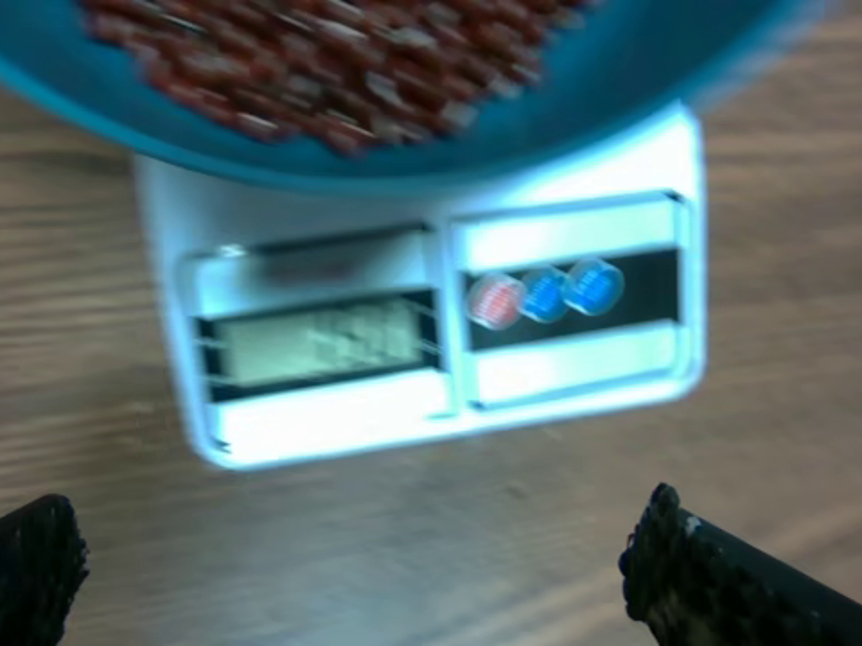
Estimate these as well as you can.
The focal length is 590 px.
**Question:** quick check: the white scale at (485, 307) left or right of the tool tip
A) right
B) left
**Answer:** A) right

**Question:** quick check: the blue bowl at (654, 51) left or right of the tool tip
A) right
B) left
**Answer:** A) right

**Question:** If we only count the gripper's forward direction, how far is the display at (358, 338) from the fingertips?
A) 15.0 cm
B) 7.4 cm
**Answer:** B) 7.4 cm

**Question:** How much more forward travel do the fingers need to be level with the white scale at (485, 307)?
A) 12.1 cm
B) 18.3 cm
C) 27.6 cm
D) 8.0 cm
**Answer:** D) 8.0 cm

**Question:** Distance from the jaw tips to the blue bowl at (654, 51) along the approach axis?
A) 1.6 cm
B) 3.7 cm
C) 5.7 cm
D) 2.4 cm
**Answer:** C) 5.7 cm

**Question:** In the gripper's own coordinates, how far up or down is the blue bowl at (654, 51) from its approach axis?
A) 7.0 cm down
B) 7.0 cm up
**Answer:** B) 7.0 cm up

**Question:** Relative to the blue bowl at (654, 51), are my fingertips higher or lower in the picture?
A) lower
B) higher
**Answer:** A) lower

